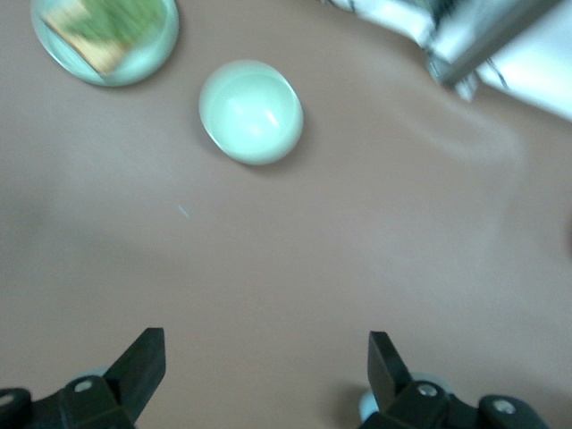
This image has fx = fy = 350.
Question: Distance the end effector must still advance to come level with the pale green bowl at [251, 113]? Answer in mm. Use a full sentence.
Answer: The fingertips would come level with the pale green bowl at [251, 113] after a forward move of 380 millimeters.

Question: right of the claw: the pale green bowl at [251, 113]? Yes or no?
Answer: No.

